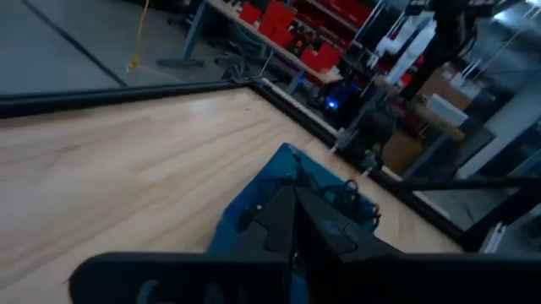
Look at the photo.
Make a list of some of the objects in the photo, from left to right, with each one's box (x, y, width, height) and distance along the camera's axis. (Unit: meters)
- wooden workbench: [0, 89, 459, 215], 0.363 m
- yellow hanging cord: [128, 0, 22, 71], 2.489 m
- wooden workbench: [205, 0, 137, 84], 2.356 m
- blue bin: [207, 143, 170, 161], 0.422 m
- black office chair: [215, 23, 55, 51], 3.786 m
- red storage bin: [258, 16, 18, 21], 2.345 m
- red storage bin: [271, 28, 22, 19], 2.338 m
- red storage bin: [301, 48, 20, 25], 2.266 m
- red storage bin: [317, 43, 24, 26], 2.256 m

